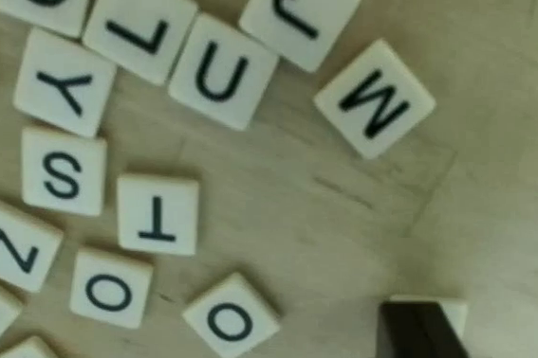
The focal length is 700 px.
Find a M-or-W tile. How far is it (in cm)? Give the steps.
Location: (375, 100)
Opposite edges: (339, 132), (410, 70)
Apparent size = √((410 − 339)² + (132 − 70)²) = 94 px
Real size ≈ 1.9 cm
Distance = focal length × real size ÷ apparent size = 700 × 1.9 ÷ 94 = 14.1 cm
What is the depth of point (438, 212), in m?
0.161
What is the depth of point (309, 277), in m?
0.172
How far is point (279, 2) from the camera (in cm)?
13.7
